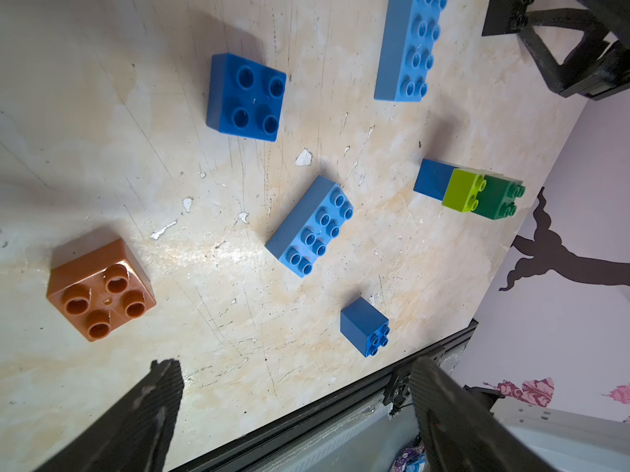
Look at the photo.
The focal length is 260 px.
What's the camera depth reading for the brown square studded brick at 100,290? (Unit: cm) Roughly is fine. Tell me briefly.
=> About 11 cm.
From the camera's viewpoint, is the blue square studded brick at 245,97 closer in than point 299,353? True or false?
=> True
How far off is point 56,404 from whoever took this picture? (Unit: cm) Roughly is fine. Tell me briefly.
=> 14 cm, roughly.
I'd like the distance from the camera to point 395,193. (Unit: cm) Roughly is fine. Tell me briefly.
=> About 26 cm.
